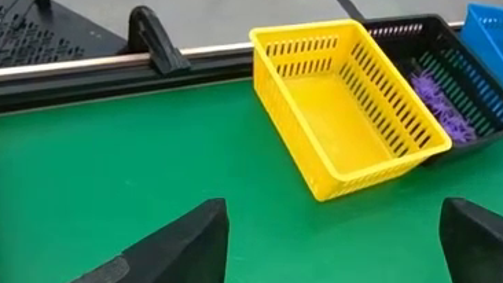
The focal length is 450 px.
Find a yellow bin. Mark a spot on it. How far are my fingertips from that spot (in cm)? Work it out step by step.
Where the fingertips would meet: at (334, 220), depth: about 11.0 cm
Yellow bin: at (359, 127), depth: about 39.0 cm
Forward = object depth - fingertip depth = 39.0 - 11.0 = 28.0 cm
Right of the fingertips: about 4.8 cm
Down from the fingertips: about -3.2 cm
Distance = sqrt(forward^2 + right^2 + down^2) = sqrt(28.0^2 + 4.8^2 + (-3.2)^2) = 28.6 cm
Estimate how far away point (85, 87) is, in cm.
32.3
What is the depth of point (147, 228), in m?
0.29
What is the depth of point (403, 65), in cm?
45.9
